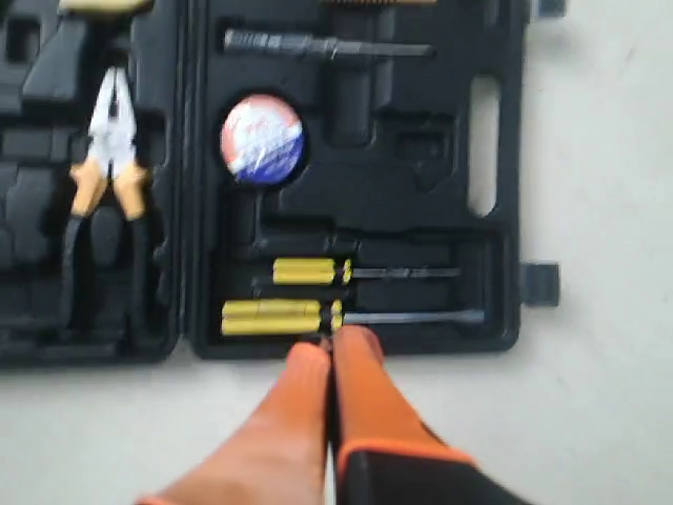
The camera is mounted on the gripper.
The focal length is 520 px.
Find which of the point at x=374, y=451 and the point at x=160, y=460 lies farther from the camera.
I think the point at x=160, y=460.
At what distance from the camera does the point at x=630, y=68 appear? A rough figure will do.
About 16 in from the camera.
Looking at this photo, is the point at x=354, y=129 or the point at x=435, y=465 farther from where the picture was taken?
The point at x=354, y=129 is deeper.
